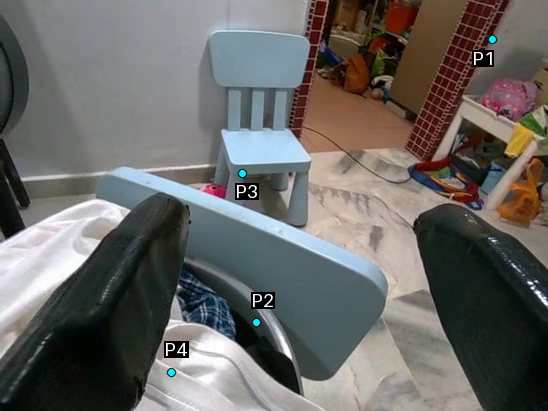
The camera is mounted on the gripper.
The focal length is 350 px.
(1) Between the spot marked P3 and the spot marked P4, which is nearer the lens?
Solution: The spot marked P4
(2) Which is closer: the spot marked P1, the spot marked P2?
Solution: The spot marked P2
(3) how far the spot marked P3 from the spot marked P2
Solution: 843 mm
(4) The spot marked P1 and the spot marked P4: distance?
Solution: 1975 mm
